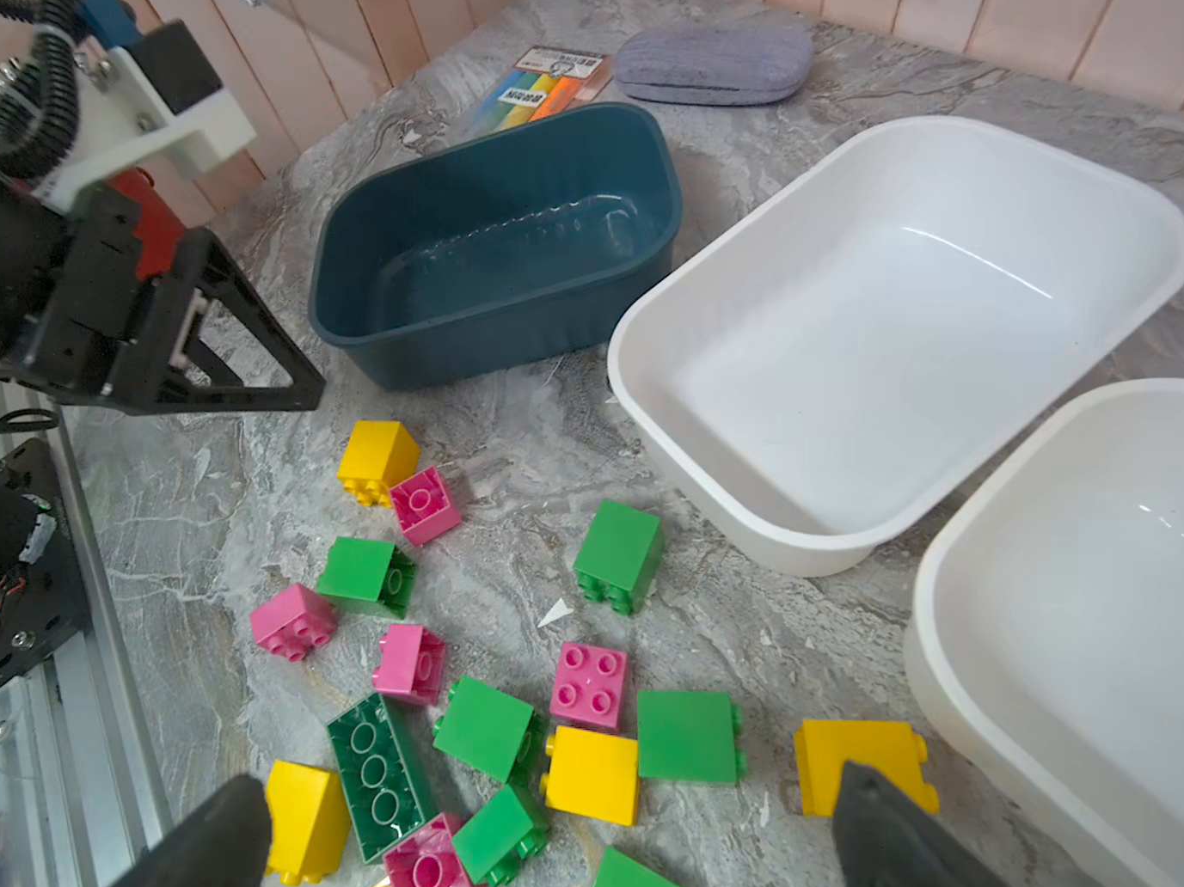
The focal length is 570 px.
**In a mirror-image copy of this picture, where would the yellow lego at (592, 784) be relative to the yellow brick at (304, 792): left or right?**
left

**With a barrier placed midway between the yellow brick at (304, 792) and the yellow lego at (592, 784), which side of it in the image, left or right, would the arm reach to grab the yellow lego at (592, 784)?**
right

